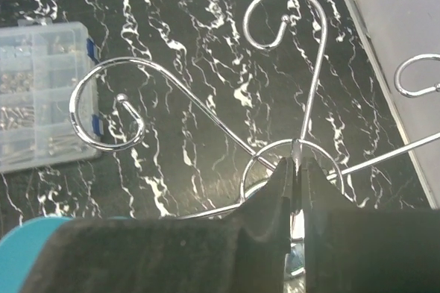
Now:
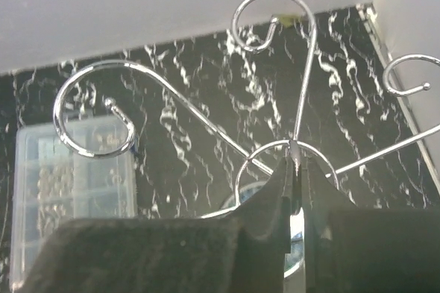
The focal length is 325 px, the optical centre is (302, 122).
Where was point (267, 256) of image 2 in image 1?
on the gripper
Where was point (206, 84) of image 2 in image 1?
[167, 3]
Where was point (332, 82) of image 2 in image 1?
[290, 5]
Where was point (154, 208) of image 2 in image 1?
[114, 113]
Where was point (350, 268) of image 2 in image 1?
on the gripper
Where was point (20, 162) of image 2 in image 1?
out of view
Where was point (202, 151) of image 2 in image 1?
[162, 64]
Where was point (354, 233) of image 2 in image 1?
on the gripper
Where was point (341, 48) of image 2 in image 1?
out of view
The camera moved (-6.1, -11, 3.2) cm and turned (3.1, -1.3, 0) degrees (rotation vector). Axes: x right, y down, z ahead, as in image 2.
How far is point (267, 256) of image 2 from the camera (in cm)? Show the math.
Same point in image 1: it moves with the camera, so can't triangulate
Estimated depth ≈ 4.7 cm
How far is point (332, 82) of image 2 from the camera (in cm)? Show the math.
Same point in image 1: (290, 5)
Lens distortion: small
Without the rotation = (290, 5) rotated by (-3.1, 1.3, 0) degrees = (298, 25)
Shift in y = 25 - 82 = -57 px
Pixels from centre = 25 - 122 = -97 px
Depth = (focal length · move down - pixels from centre · move ahead) / shift = (325 · (-11) - (-97) · 3.2) / (-57) = (-3575 - (-310.4)) / (-57) = -3264.6 / (-57) = 57.3 cm
